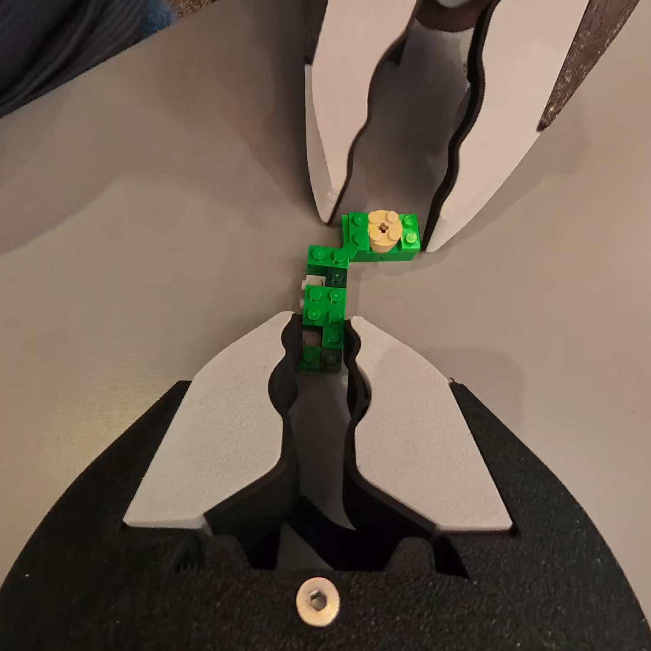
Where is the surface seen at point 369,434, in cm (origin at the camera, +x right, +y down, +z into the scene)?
(0.9, 2.4, 7.8)

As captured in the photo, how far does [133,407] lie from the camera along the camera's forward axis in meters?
0.144

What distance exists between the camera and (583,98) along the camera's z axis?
20.0 centimetres

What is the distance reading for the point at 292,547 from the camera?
13.6 centimetres

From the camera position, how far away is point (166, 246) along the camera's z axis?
0.530ft

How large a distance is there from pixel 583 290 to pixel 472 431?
5.26 inches

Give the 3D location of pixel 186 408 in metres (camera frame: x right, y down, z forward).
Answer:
(-0.032, 0.020, 0.083)

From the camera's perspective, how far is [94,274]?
15.6 centimetres

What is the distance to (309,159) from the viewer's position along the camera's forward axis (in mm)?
154

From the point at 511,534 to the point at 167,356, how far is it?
133 millimetres

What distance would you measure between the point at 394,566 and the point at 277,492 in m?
0.024

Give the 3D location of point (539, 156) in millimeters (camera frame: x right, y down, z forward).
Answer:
(105, -82, 189)

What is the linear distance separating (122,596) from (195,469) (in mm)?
23

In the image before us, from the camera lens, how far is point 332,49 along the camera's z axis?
129mm

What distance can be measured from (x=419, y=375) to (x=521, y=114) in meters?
0.100

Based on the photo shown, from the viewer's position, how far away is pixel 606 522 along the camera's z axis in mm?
148

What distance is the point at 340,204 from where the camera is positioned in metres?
0.174
